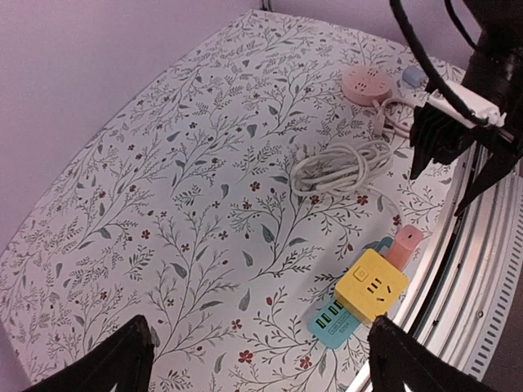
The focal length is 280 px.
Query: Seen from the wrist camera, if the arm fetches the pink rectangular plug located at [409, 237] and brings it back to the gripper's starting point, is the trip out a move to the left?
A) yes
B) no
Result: B
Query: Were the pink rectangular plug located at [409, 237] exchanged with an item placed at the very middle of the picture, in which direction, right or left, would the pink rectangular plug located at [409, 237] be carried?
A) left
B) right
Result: A
